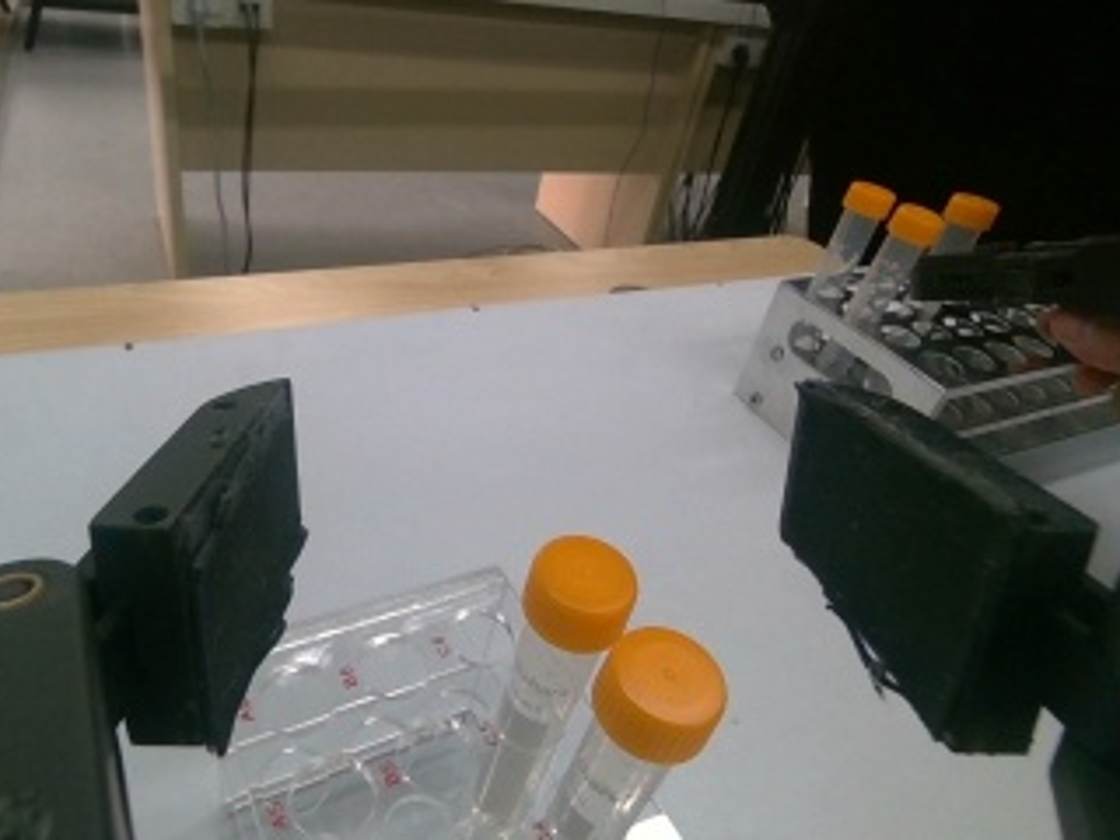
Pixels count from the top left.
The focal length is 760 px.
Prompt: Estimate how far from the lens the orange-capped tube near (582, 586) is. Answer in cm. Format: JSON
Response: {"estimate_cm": 14.2}

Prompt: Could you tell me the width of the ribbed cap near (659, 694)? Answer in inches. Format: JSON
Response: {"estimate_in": 0.8}

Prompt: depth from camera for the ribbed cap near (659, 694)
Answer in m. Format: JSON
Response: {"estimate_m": 0.125}

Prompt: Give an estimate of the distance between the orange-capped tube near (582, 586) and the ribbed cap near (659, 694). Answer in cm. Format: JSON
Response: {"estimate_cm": 2.4}

